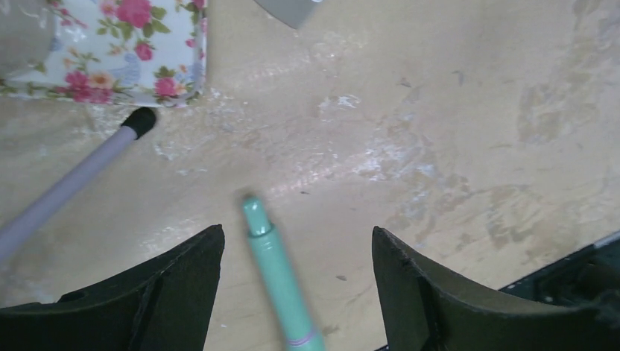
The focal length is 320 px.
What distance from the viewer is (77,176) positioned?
21.9 centimetres

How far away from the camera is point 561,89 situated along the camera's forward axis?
1.333 feet

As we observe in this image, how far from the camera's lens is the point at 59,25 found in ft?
0.798

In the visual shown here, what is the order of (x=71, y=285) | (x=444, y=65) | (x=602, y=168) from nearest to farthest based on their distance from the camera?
(x=71, y=285), (x=444, y=65), (x=602, y=168)

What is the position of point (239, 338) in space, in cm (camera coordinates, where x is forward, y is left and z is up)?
(37.3, 8.3, -19.2)

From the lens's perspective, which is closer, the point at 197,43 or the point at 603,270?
the point at 197,43

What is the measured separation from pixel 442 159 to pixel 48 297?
1.425ft

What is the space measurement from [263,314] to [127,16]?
0.326 m

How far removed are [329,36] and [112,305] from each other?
0.962 ft

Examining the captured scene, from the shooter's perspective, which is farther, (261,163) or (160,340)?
(261,163)

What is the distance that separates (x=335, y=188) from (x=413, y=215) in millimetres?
114

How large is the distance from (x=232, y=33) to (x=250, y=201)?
0.512ft

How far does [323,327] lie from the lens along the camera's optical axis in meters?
0.404

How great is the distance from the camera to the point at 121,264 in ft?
1.015

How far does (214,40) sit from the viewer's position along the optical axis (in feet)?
0.913

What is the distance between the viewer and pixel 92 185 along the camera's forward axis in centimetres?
28.3

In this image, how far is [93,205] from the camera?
0.287m

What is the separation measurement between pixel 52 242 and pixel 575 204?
67.1 centimetres

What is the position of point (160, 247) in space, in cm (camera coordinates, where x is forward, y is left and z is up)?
(31.6, 14.7, -7.1)

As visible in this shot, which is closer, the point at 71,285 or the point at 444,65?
the point at 71,285

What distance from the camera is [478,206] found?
42.2 centimetres

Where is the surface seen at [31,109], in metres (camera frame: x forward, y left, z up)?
(0.255, 0.221, 0.052)

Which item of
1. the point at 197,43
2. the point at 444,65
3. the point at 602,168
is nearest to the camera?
the point at 197,43
